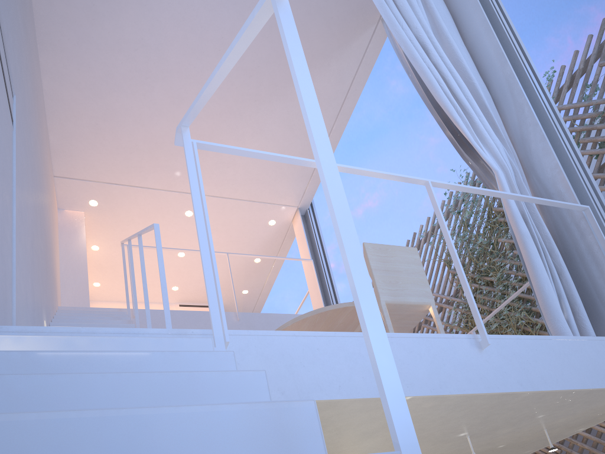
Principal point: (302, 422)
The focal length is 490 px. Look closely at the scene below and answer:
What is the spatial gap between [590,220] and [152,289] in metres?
3.70

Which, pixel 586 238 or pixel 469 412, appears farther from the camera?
pixel 586 238

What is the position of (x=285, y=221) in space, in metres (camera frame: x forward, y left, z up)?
(3.98, 0.14, 1.65)

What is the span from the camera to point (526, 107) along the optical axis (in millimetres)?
1844

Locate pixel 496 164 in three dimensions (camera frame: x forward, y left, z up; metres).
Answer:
(1.83, -0.73, 0.97)

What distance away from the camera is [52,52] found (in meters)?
2.53

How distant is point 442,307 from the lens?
4.82 meters

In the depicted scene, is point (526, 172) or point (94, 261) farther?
point (94, 261)

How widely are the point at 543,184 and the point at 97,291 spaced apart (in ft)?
12.2

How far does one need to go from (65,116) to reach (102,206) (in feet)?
2.25

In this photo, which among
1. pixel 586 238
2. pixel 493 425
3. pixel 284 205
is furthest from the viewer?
pixel 284 205

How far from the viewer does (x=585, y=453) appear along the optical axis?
4953 mm

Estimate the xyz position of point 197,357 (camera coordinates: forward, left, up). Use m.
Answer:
(0.69, 0.15, 0.09)

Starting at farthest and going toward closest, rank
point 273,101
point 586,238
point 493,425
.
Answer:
point 273,101 → point 586,238 → point 493,425

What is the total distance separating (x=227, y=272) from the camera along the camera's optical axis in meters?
4.43

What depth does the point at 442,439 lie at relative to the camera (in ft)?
4.94

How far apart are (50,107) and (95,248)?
3.80 feet

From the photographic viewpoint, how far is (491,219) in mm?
4147

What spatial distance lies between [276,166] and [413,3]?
1.57m

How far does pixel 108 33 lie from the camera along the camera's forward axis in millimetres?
2499

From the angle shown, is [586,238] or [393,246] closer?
[393,246]

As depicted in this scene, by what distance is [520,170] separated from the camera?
6.10 feet

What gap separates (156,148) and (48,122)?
625 mm
